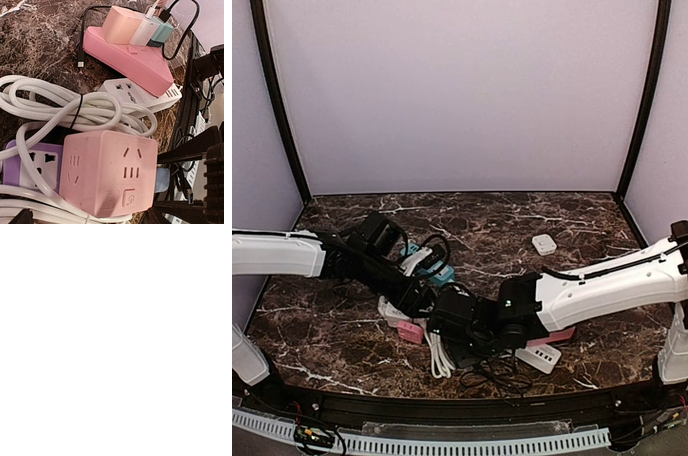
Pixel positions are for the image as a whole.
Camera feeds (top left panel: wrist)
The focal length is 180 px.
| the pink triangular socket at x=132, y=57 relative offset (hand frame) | Right: 5.3 centimetres, up: 8.0 centimetres, forward: 15.7 centimetres |
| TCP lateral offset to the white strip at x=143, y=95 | Right: 7.0 centimetres |
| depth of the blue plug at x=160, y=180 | 15.6 centimetres |
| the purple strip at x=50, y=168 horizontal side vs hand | Left |
